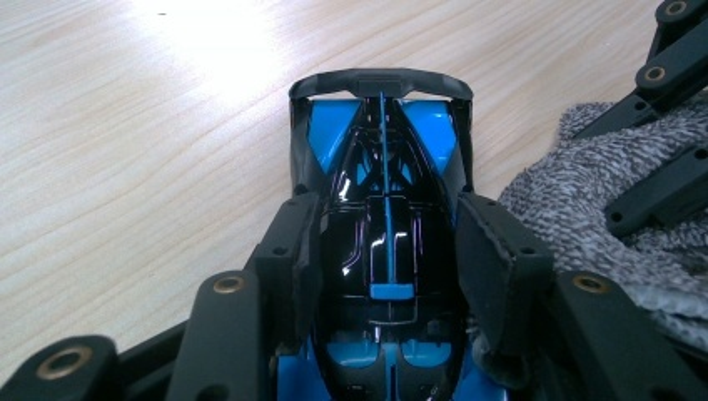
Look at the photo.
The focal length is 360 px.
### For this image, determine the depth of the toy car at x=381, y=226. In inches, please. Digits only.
3.8

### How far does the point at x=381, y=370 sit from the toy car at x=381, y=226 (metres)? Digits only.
0.035

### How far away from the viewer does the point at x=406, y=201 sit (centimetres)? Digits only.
10.1

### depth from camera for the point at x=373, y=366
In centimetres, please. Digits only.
8.6

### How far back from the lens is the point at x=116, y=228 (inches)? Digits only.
5.7

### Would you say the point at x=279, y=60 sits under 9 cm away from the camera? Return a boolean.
False

